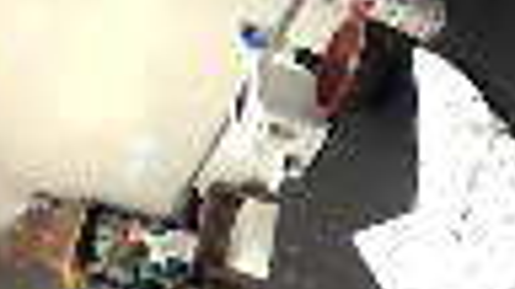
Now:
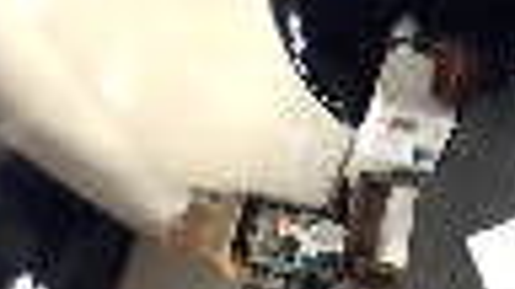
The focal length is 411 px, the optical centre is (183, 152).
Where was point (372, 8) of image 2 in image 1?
moved
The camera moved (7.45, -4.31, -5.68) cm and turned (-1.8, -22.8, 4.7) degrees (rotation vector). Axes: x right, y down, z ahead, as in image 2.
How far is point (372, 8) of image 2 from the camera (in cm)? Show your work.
In image 1: it moved, so can't triangulate
Estimated depth ≈ 6.7 cm
